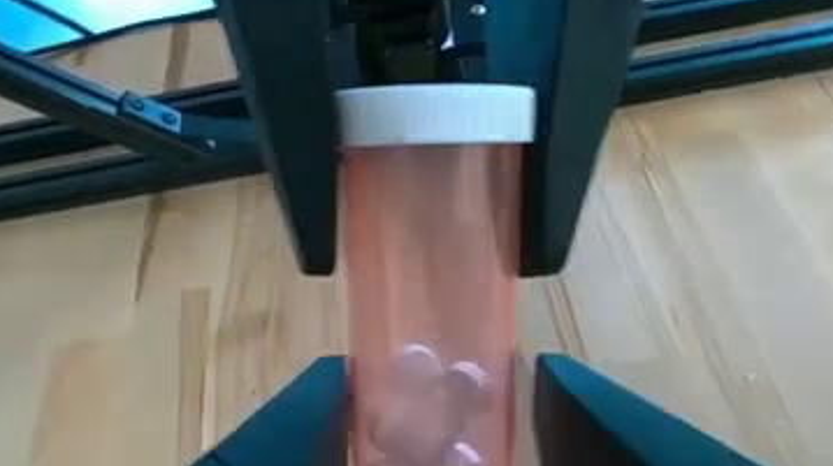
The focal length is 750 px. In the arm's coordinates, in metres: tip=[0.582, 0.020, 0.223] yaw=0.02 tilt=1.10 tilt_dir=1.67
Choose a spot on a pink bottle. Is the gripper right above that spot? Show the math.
Pink bottle: at (437, 137)
Spot straight below the gripper: (454, 383)
Gap right in the picture ≈ 0.002 m
Gap up in the picture ≈ 0.014 m
Picture right, in the arm's axes = (cos(yaw), sin(yaw)) = (cos(0.02), sin(0.02)) = (1.000, 0.020)
Picture up, in the arm's axes = (-sin(yaw), cos(yaw)) = (-0.020, 1.000)
Move = gap right * picture right + gap up * picture up = 0.002 * (1.000, 0.020) + 0.014 * (-0.020, 1.000) = (0.002, 0.014) m
Goal = tip + move = (0.582, 0.020) + (0.002, 0.014) = (0.584, 0.034) m
Distance to move = sqrt(0.002^2 + 0.014^2) = 0.014 m
Lined up (within 0.02 m)? 0.014 < 0.02, so yes
